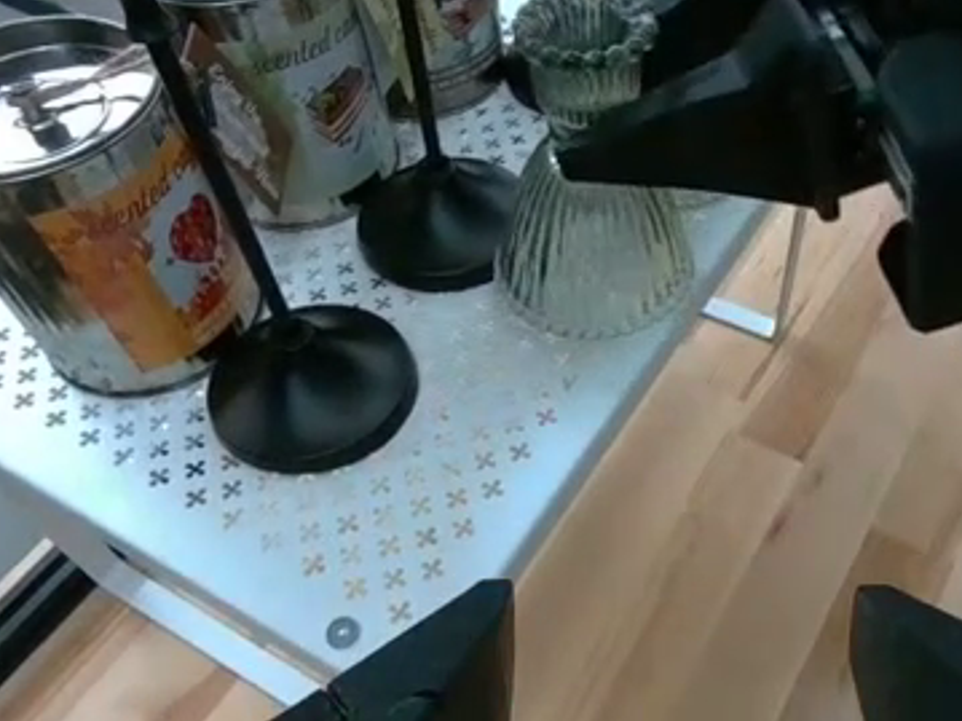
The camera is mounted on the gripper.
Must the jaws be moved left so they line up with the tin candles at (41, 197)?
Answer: Yes
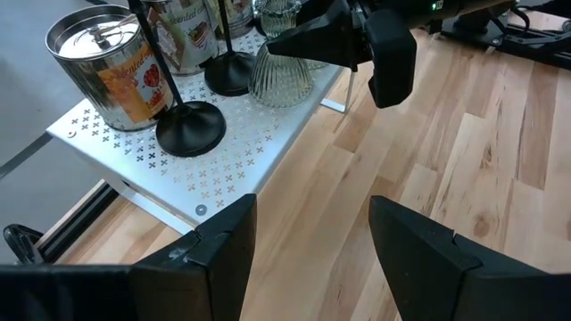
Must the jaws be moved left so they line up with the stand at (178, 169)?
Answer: Yes
